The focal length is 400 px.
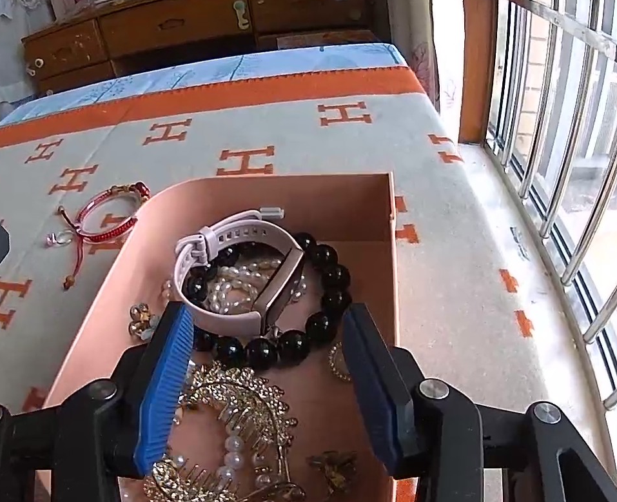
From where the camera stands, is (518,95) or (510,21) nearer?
(510,21)

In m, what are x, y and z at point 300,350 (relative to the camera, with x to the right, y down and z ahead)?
(-0.004, 0.051, 0.199)

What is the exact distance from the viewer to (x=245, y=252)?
24.9cm

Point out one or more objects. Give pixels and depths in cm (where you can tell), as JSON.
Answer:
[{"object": "black bead bracelet", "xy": [330, 291]}, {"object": "pink smartwatch", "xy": [230, 284], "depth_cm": 23.3}, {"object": "pink tray", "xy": [372, 220], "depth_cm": 24.4}, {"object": "ring", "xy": [59, 237]}, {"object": "wooden desk", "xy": [198, 20], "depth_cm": 114.8}, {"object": "gold comb", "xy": [230, 426], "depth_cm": 17.4}]

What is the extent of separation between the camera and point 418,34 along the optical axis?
732 millimetres

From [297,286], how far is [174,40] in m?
1.299

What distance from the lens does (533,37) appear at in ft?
2.561

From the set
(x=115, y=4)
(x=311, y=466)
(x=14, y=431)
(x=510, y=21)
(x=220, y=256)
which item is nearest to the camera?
(x=14, y=431)

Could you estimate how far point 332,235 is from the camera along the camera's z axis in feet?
0.835

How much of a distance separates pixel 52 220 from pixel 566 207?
0.946 meters

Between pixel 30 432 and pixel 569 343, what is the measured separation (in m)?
0.817

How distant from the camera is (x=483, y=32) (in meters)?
0.886

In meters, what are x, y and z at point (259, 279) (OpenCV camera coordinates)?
(-0.029, 0.017, 0.234)

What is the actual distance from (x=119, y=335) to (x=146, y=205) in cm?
7.9

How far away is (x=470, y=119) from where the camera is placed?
3.479 feet

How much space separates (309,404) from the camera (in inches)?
7.12

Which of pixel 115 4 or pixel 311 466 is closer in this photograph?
pixel 311 466

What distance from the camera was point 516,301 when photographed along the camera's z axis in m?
0.214
